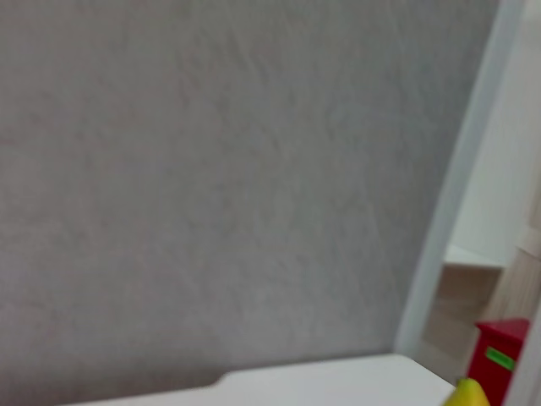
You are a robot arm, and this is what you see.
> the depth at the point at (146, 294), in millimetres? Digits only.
583
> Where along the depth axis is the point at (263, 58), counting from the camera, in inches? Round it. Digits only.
23
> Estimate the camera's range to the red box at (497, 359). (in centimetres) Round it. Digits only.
179
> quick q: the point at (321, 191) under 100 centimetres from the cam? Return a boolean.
true
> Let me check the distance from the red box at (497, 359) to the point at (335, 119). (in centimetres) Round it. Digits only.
147
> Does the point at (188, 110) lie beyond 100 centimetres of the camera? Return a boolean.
false
